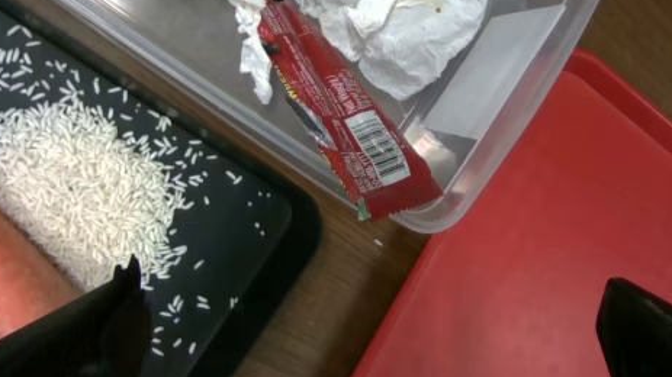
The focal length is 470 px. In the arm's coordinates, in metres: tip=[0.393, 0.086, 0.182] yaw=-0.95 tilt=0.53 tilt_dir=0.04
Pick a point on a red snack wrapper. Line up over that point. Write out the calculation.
Red snack wrapper: at (380, 170)
Where the gripper would land: (272, 185)
Error right in the picture ≈ 0.033 m
Error up in the picture ≈ 0.018 m
Picture right, in the arm's axes = (cos(yaw), sin(yaw)) = (cos(-0.95), sin(-0.95)) = (0.582, -0.813)
Picture up, in the arm's axes = (-sin(yaw), cos(yaw)) = (0.813, 0.582)
Move = error right * picture right + error up * picture up = 0.033 * (0.582, -0.813) + 0.018 * (0.813, 0.582) = (0.034, -0.016) m
New position = tip + move = (0.393, 0.086) + (0.034, -0.016) = (0.427, 0.070) m
Distance to move = sqrt(0.034^2 + (-0.016)^2) = 0.038 m
Lined up already (within 0.02 m)? 0.038 >= 0.02, so no
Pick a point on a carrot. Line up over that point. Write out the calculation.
Carrot: at (19, 287)
Where the gripper would land: (272, 185)
Error right in the picture ≈ -0.119 m
Error up in the picture ≈ -0.043 m
Picture right, in the arm's axes = (cos(yaw), sin(yaw)) = (cos(-0.95), sin(-0.95)) = (0.582, -0.813)
Picture up, in the arm's axes = (-sin(yaw), cos(yaw)) = (0.813, 0.582)
Move = error right * picture right + error up * picture up = -0.119 * (0.582, -0.813) + (-0.043) * (0.813, 0.582) = (-0.104, 0.072) m
New position = tip + move = (0.393, 0.086) + (-0.104, 0.072) = (0.289, 0.158) m
Distance to move = sqrt((-0.104)^2 + 0.072^2) = 0.126 m
Lined up already (within 0.02 m)? 0.126 >= 0.02, so no
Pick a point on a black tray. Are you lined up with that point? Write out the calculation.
Black tray: at (254, 255)
Where the gripper would land: (272, 185)
Error right in the picture ≈ -0.009 m
Error up in the picture ≈ -0.042 m
Picture right, in the arm's axes = (cos(yaw), sin(yaw)) = (cos(-0.95), sin(-0.95)) = (0.582, -0.813)
Picture up, in the arm's axes = (-sin(yaw), cos(yaw)) = (0.813, 0.582)
Move = error right * picture right + error up * picture up = -0.009 * (0.582, -0.813) + (-0.042) * (0.813, 0.582) = (-0.039, -0.017) m
New position = tip + move = (0.393, 0.086) + (-0.039, -0.017) = (0.354, 0.069) m
Distance to move = sqrt((-0.039)^2 + (-0.017)^2) = 0.043 m
Lined up (within 0.02 m)? 0.043 >= 0.02, so no
